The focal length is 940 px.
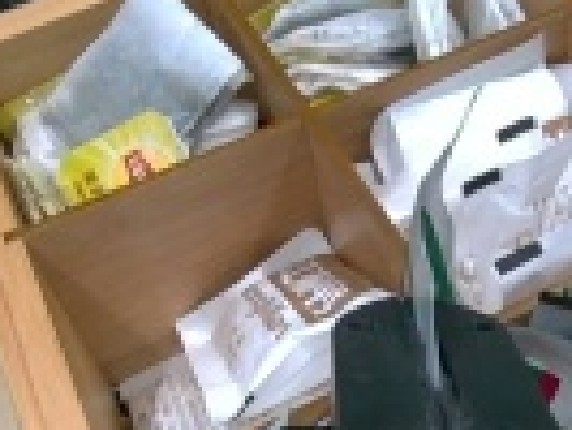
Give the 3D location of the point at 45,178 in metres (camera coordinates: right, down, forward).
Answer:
(-0.058, -0.008, 0.230)

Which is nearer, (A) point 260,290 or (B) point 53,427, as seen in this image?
(B) point 53,427

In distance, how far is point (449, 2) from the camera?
261 millimetres

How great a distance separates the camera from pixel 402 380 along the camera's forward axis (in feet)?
0.297

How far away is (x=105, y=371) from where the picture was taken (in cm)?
24.0

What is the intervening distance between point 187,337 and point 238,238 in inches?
1.17

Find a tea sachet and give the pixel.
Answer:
(423, 260)

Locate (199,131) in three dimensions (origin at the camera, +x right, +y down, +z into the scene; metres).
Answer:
(-0.021, -0.020, 0.235)

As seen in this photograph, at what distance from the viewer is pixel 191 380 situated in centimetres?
22.2

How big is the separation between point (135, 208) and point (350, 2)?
0.312 ft

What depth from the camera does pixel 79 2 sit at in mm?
254

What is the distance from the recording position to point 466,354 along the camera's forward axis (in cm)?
9.4

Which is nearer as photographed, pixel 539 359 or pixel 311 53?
pixel 539 359

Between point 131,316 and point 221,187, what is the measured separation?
42 mm

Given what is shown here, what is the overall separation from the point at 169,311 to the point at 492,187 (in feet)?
0.286

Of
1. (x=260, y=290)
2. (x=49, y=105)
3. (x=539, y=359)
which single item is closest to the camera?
(x=539, y=359)

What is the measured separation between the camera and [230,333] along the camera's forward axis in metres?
0.217

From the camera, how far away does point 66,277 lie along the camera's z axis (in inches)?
8.40
